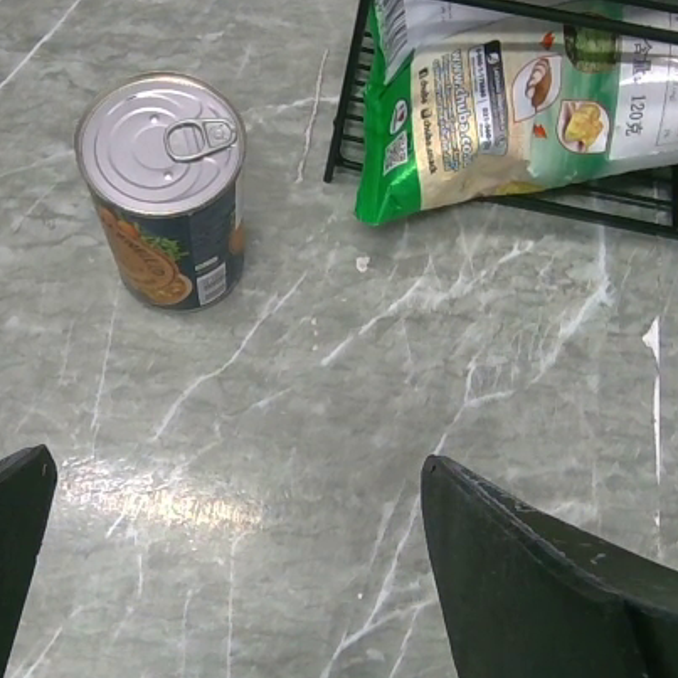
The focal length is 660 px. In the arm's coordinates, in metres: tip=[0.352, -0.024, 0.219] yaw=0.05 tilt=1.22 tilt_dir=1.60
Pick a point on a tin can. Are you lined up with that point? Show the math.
Tin can: at (158, 143)
Where the gripper would land if lowered straight down: (227, 551)
Offset right in the image: about -0.036 m
Offset up in the image: about 0.163 m
Image right, in the arm's axes = (cos(yaw), sin(yaw)) = (cos(0.05), sin(0.05)) = (0.999, 0.050)
Image up, in the arm's axes = (-sin(yaw), cos(yaw)) = (-0.050, 0.999)
Move = offset right * image right + offset up * image up = -0.036 * (0.999, 0.050) + 0.163 * (-0.050, 0.999) = (-0.044, 0.161) m
Target = tip + move = (0.352, -0.024) + (-0.044, 0.161) = (0.308, 0.137) m
Distance to move = sqrt((-0.044)^2 + 0.161^2) = 0.167 m
Lined up (within 0.02 m)? 0.167 >= 0.02, so no
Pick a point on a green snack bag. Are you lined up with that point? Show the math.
Green snack bag: at (488, 105)
Where the gripper would land if lowered straight down: (227, 551)
Offset right in the image: about 0.120 m
Offset up in the image: about 0.205 m
Image right, in the arm's axes = (cos(yaw), sin(yaw)) = (cos(0.05), sin(0.05)) = (0.999, 0.050)
Image up, in the arm's axes = (-sin(yaw), cos(yaw)) = (-0.050, 0.999)
Move = offset right * image right + offset up * image up = 0.120 * (0.999, 0.050) + 0.205 * (-0.050, 0.999) = (0.110, 0.211) m
Target = tip + move = (0.352, -0.024) + (0.110, 0.211) = (0.462, 0.187) m
Distance to move = sqrt(0.110^2 + 0.211^2) = 0.238 m
Lined up (within 0.02 m)? 0.238 >= 0.02, so no
